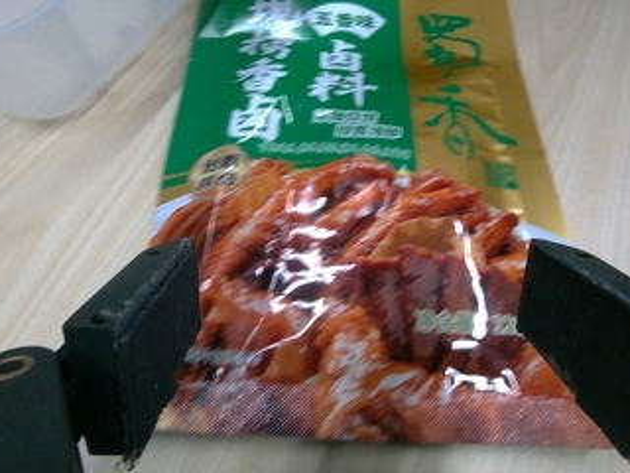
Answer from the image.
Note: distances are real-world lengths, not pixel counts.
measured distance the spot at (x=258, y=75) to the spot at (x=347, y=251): 10 centimetres
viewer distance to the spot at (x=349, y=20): 22 centimetres
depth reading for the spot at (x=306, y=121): 18 centimetres
